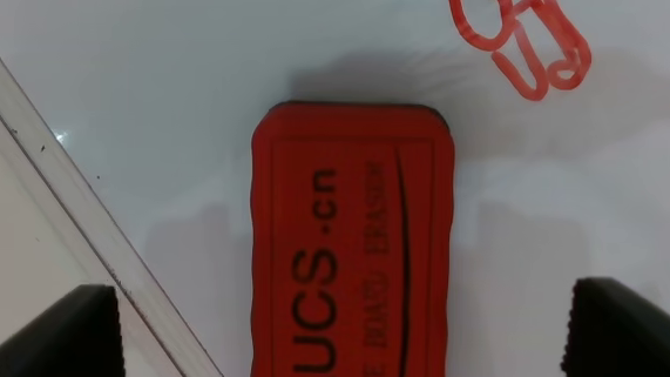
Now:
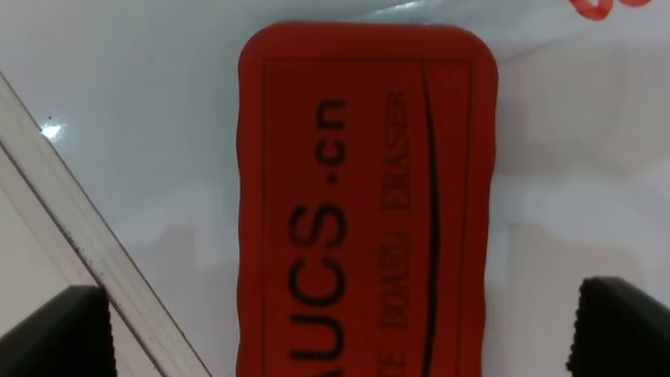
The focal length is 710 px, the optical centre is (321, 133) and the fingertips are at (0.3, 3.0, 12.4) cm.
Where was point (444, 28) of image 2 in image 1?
[412, 111]
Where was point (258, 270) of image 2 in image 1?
[268, 302]
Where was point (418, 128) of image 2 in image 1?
[392, 191]
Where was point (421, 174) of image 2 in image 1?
[396, 226]
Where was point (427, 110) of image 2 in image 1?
[399, 178]
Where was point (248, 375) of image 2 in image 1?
out of view
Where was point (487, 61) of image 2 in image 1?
[446, 140]
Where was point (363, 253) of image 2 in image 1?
[351, 288]
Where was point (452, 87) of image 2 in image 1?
[418, 160]
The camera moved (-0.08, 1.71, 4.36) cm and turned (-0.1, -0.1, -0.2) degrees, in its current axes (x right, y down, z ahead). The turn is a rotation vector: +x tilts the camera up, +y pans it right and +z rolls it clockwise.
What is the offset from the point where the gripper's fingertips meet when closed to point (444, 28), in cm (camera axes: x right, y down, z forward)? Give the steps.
Same point in image 1: (412, 111)
Lens distortion: small
Corrected for the turn = (412, 111) rotated by (0.1, 0.1, 0.2) degrees = (413, 110)
Disparity in y = 110 - 28 = 82 px
Pixels from centre = 110 - 133 = -23 px
Depth = (focal length · move down - pixels from centre · move ahead) / disparity = (710 · 1.71 - (-23) · 4.36) / 82 = (1214.1 - (-100.28)) / 82 = 1314.38 / 82 = 16.0 cm
Right of the camera = (x - centre x) · depth / focal length = (444 - 321) · 16.0 / 710 = 2.8 cm
Down from the camera = (y - centre y) · depth / focal length = (28 - 133) · 16.0 / 710 = -2.4 cm
From the fingertips = (right, down, depth) - fingertips = (2.8, -2.4, 16.0) - (0.3, 3.0, 12.4) = (2.5, -5.4, 3.6) cm
Between the fingers? no
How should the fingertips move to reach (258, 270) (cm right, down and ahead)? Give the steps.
Same point in image 1: (268, 302)
Lens distortion: small
Corrected for the turn = (268, 302) rotated by (0.1, 0.1, 0.2) degrees = (269, 300)
Disparity in y = 300 - 270 = 30 px
Pixels from centre = 300 - 133 = 167 px
Depth = (focal length · move down - pixels from centre · move ahead) / disparity = (710 · 1.71 - 167 · 4.36) / 30 = (1214.1 - 728.12) / 30 = 485.98 / 30 = 16.2 cm
Right of the camera = (x - centre x) · depth / focal length = (258 - 321) · 16.2 / 710 = -1.4 cm
Down from the camera = (y - centre y) · depth / focal length = (270 - 133) · 16.2 / 710 = 3.1 cm
From the fingertips = (right, down, depth) - fingertips = (-1.4, 3.1, 16.2) - (0.3, 3.0, 12.4) = (-1.7, 0.1, 3.8) cm
Between the fingers? no
